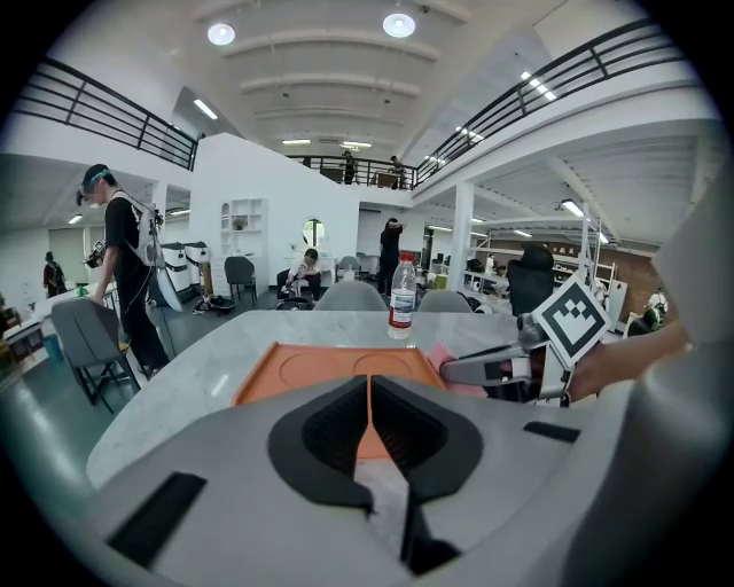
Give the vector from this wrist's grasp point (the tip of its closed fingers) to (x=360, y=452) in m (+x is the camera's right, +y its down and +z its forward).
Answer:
(-0.014, 0.111, 0.032)

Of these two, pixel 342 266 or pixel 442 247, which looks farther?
pixel 442 247

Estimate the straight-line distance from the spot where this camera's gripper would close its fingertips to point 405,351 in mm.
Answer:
182

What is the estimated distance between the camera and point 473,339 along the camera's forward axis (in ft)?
1.510

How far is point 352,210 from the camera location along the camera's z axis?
340.6 cm

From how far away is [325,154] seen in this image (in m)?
6.114

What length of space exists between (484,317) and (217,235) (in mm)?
4392

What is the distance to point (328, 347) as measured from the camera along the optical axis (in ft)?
0.901

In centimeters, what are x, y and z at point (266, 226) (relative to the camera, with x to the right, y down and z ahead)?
(-201.2, -135.8, 307.3)

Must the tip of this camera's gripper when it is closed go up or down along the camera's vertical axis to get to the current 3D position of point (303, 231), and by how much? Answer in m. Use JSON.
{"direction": "up", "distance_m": 1.329}

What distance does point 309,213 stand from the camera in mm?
3230

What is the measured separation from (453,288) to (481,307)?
102.9 cm

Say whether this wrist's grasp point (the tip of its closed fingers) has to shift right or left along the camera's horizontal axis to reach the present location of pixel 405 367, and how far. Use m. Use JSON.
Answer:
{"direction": "right", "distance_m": 0.048}

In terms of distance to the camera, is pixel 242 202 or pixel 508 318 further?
pixel 242 202

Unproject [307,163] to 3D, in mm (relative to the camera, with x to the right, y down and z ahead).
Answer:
(-1822, -4048, 4468)

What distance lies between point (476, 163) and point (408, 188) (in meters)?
3.131

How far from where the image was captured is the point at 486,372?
157mm

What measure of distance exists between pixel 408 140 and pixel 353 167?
8.781 ft

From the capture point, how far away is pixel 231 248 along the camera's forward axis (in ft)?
9.723

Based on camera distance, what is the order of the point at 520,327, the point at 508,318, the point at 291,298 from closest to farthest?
the point at 520,327
the point at 508,318
the point at 291,298

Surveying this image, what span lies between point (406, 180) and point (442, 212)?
5.175ft

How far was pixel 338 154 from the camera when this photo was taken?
621.5 centimetres

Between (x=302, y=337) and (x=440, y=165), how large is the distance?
5385 mm

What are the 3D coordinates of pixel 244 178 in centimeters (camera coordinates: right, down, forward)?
(-245.4, -233.3, 267.6)

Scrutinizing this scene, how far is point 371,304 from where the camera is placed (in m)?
0.822

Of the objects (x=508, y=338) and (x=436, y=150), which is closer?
(x=508, y=338)

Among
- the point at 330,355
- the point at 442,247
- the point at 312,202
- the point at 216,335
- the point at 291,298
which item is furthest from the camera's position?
the point at 442,247
